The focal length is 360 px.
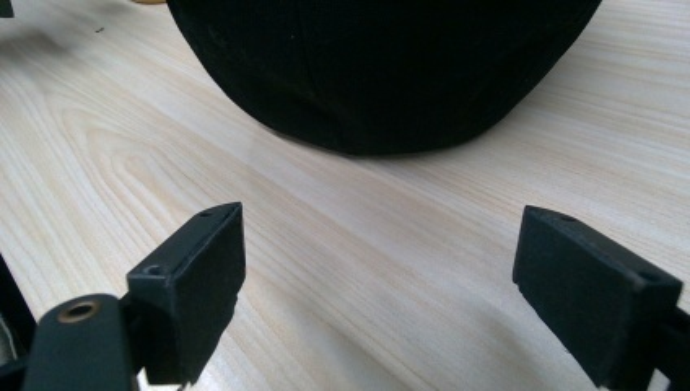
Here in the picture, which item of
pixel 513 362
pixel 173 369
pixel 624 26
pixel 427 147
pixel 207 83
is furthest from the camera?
pixel 207 83

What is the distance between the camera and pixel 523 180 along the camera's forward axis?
141 mm

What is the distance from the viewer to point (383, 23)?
101 millimetres

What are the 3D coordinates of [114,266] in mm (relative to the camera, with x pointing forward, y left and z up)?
(153, 100, -31)

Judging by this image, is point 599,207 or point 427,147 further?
point 427,147

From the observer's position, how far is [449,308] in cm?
11.6

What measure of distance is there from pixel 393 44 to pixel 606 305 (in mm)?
85

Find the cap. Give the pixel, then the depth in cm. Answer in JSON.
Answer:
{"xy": [383, 65], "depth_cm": 11.2}

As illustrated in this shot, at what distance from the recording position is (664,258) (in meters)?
0.11

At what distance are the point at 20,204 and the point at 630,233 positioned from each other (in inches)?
11.18

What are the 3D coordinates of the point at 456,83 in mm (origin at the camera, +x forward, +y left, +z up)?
(120, -38, 38)

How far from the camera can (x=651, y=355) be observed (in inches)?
2.39

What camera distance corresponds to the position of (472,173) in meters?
0.15

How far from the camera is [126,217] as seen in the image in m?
0.17

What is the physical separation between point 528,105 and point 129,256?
194mm

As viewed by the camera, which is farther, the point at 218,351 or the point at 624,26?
the point at 624,26

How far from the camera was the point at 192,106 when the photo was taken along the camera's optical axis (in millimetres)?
217

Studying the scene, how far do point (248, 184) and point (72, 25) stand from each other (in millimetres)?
325
